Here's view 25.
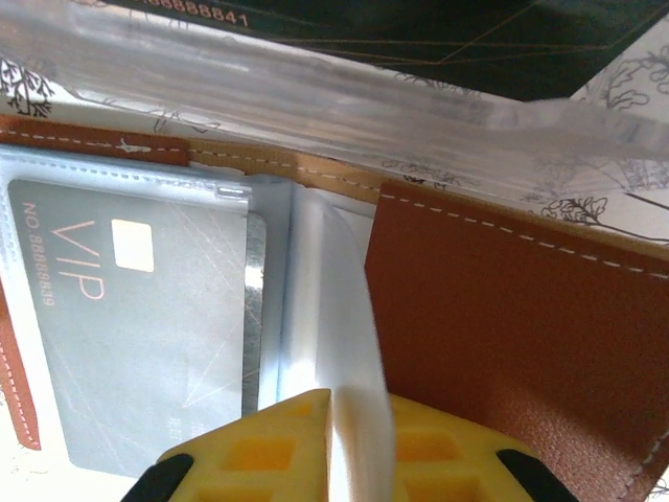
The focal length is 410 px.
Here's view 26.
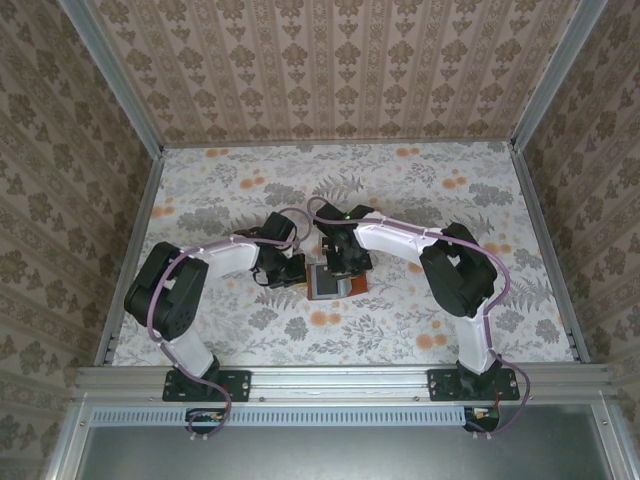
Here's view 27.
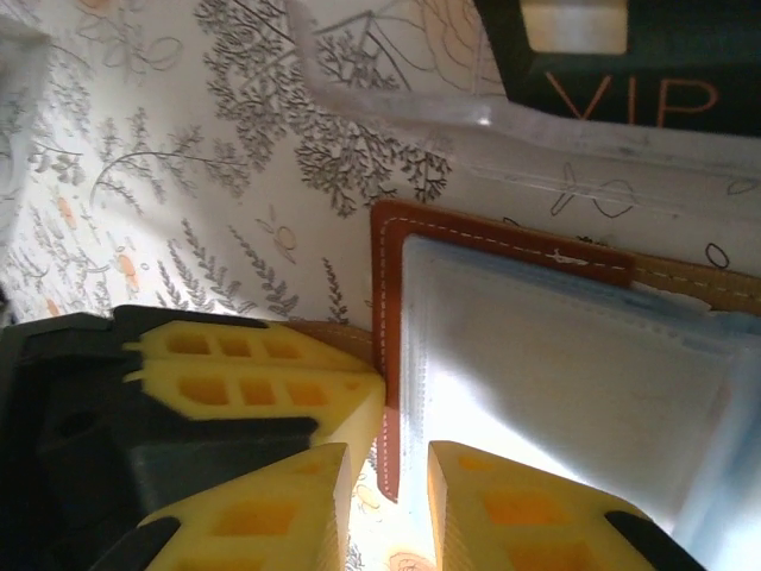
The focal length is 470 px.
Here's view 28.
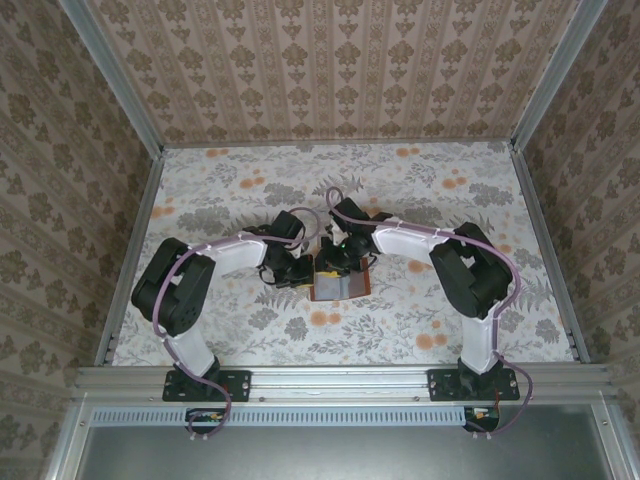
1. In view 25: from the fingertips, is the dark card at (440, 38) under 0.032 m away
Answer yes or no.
no
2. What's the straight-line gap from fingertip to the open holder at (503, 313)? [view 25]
I'd put it at 0.04 m.
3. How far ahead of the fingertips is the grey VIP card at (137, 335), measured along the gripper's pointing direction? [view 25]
Roughly 0.01 m ahead of the tips.
